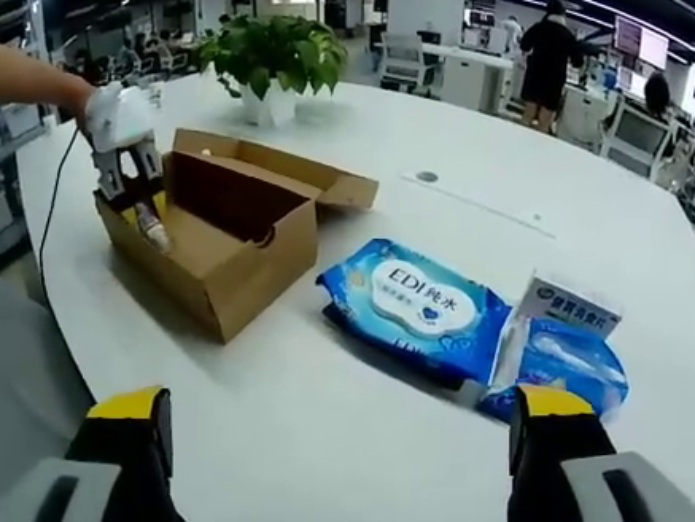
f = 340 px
The scene depth at the open brown cardboard shoe box located at (x=218, y=244) is four hundred twenty-six millimetres.
In the comparison between the smaller blue-and-white tissue pack located at (x=557, y=341) and the green potted plant located at (x=275, y=61), the closer to the camera is the smaller blue-and-white tissue pack.
Between pixel (x=390, y=145) and pixel (x=107, y=102), the one closer to the camera is pixel (x=107, y=102).
From the lens, pixel (x=380, y=139) is about seven hundred twenty-two millimetres away.
In this image, the depth of pixel (x=436, y=379) is roughly two hundred eighty-four millimetres.
Relative to the camera, pixel (x=169, y=306) sits at a depth of three hundred forty-three millimetres.
